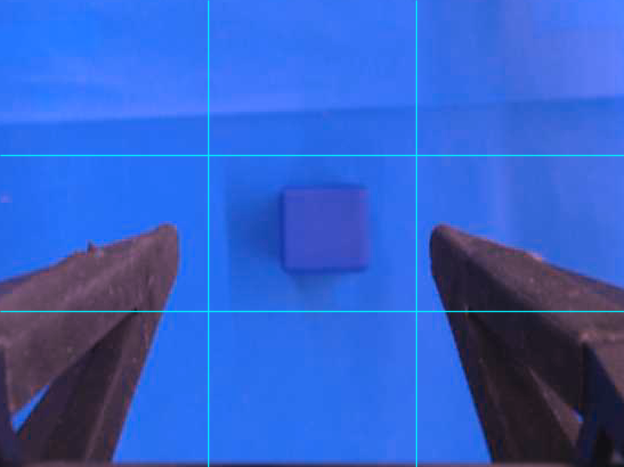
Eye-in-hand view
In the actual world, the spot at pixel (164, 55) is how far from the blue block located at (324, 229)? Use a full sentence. Measured in 3D, the distance from the spot at pixel (164, 55) to the blue block located at (324, 229) is 126 mm.
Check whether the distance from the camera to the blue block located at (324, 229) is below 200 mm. No.
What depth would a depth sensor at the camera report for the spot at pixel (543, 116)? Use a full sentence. From where the picture was taken, the spot at pixel (543, 116) is about 377 mm away.
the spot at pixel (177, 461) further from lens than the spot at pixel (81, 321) Yes.
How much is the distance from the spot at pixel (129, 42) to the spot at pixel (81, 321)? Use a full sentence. The distance from the spot at pixel (129, 42) to the spot at pixel (81, 321) is 285 mm.
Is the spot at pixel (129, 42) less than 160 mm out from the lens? No.
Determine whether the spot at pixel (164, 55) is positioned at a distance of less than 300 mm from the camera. No.
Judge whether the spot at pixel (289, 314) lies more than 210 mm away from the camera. Yes.
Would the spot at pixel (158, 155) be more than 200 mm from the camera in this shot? Yes.
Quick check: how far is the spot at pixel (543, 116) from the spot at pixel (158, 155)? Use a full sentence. Between the spot at pixel (543, 116) and the spot at pixel (158, 155), the distance is 200 mm.
